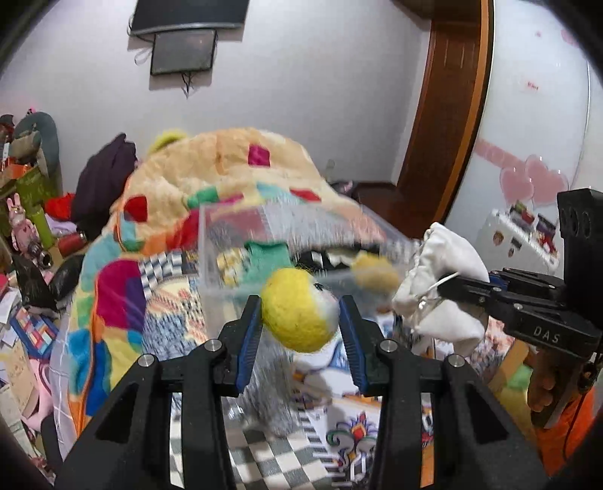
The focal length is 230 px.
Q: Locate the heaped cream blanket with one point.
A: (226, 166)
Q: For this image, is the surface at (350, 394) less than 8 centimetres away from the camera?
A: No
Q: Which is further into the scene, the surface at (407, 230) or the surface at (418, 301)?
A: The surface at (407, 230)
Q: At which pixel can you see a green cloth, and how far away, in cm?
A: (268, 260), 25 centimetres
